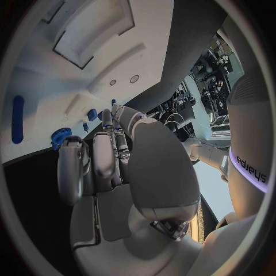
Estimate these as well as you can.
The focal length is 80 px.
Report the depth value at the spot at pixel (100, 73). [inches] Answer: 3.9 in
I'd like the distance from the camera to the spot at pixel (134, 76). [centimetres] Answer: 14.2 cm
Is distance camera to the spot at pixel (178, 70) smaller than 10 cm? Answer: no
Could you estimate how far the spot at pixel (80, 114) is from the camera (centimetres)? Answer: 15.2 cm
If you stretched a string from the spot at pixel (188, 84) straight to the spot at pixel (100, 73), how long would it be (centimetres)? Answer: 345.3 cm
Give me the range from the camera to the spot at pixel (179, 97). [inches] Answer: 50.4 in
